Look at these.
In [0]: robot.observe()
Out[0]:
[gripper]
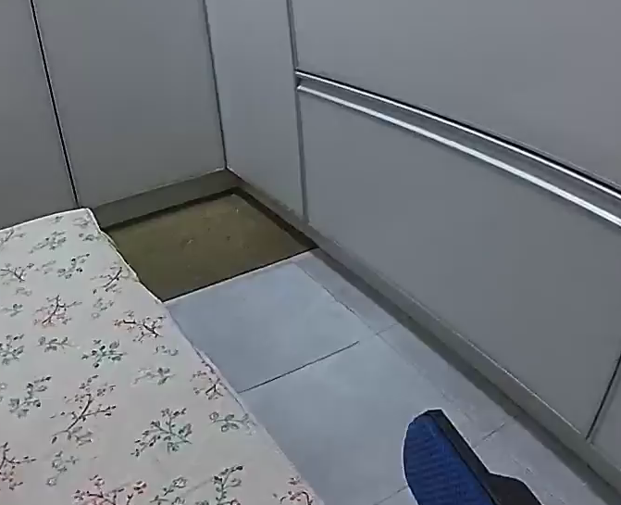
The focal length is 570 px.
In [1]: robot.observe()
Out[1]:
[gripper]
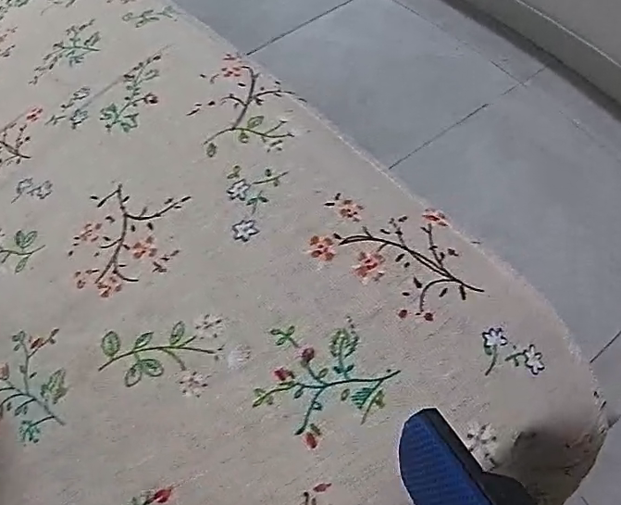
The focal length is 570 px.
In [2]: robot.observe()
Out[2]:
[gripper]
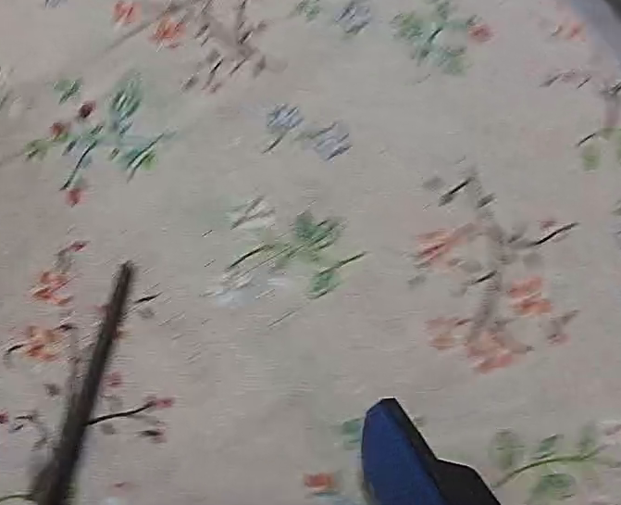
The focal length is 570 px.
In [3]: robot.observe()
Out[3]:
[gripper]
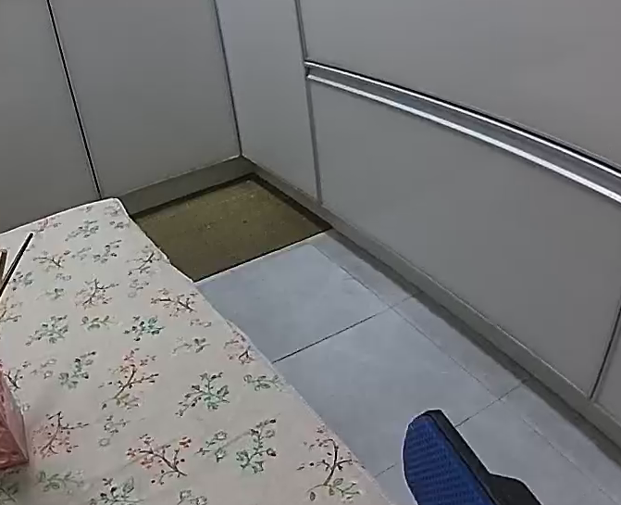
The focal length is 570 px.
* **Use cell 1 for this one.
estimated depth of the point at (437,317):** 17.6 centimeters
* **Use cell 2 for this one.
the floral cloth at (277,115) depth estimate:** 16.0 centimeters
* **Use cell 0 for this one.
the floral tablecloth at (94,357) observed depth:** 50.0 centimeters
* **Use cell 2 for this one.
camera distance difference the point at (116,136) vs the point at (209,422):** 2.1 centimeters
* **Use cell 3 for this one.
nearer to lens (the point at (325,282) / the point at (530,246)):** The point at (530,246)
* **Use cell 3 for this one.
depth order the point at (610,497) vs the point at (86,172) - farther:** The point at (86,172)
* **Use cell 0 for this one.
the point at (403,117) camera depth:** 83.2 centimeters
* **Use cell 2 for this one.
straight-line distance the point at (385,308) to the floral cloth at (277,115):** 6.2 centimeters
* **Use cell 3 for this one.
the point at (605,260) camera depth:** 64.6 centimeters
